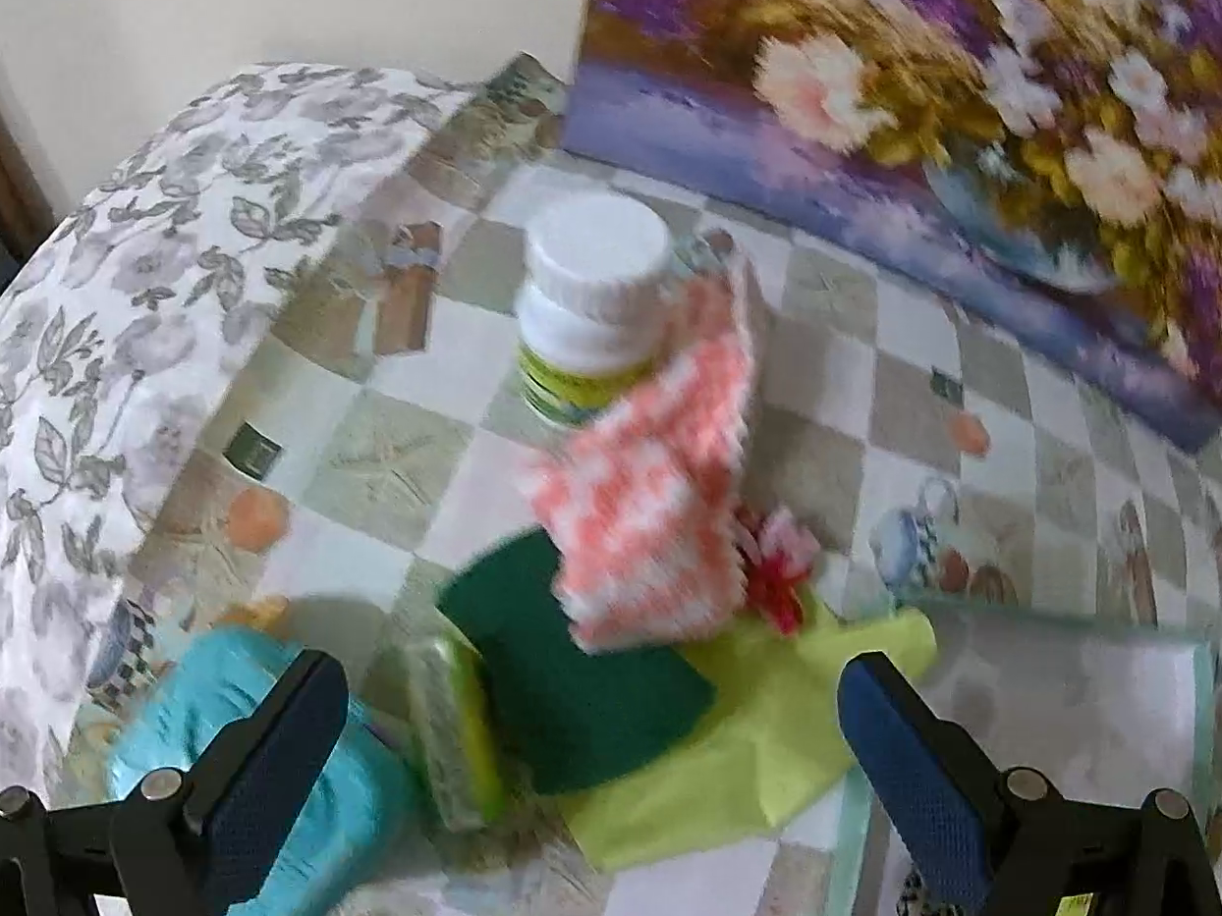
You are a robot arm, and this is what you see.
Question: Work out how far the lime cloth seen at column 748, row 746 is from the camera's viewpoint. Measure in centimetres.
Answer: 22.5 cm.

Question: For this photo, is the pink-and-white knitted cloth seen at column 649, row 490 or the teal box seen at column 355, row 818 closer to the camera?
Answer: The teal box.

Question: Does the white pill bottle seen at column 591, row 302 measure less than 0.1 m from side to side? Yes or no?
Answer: Yes.

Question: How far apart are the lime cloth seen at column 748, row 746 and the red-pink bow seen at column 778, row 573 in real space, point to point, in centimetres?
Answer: 7.3 cm.

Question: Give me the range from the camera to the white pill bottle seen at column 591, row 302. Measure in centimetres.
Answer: 19.5 cm.

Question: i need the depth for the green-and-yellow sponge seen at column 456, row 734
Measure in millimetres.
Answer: 178 mm.

